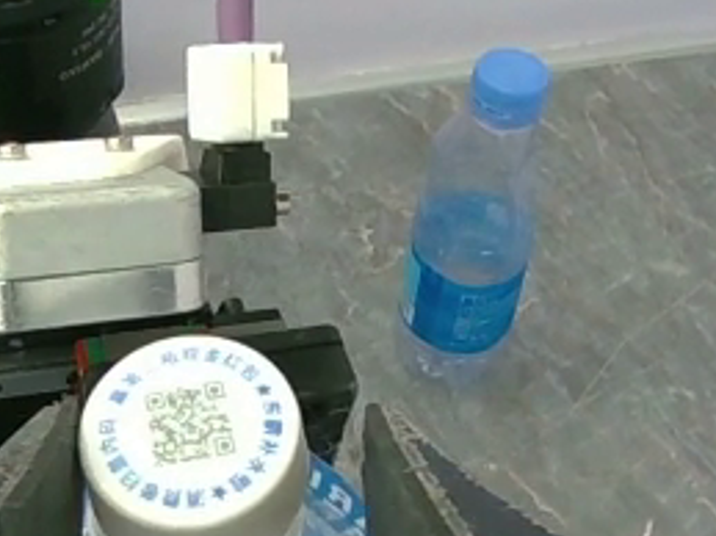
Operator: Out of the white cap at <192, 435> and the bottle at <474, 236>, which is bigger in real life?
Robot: the bottle
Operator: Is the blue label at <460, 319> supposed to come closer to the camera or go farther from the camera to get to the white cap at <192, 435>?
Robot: closer
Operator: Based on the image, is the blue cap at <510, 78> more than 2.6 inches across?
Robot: nope
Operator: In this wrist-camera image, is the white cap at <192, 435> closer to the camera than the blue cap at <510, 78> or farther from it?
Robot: closer
